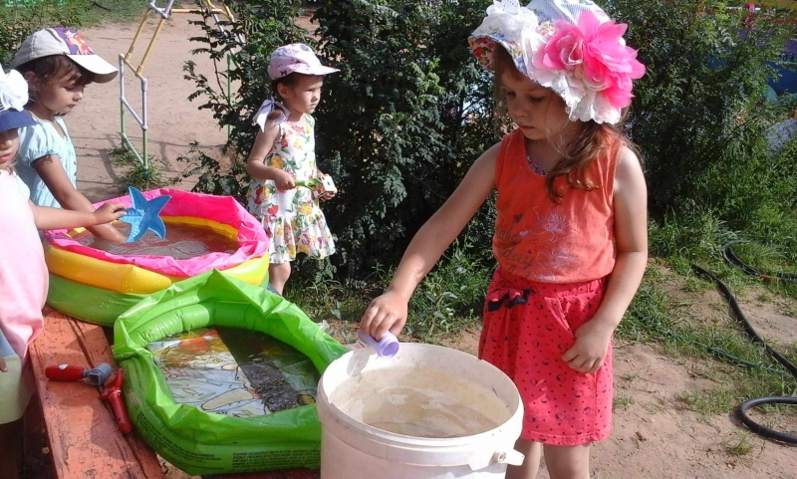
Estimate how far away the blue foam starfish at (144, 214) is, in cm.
274.2
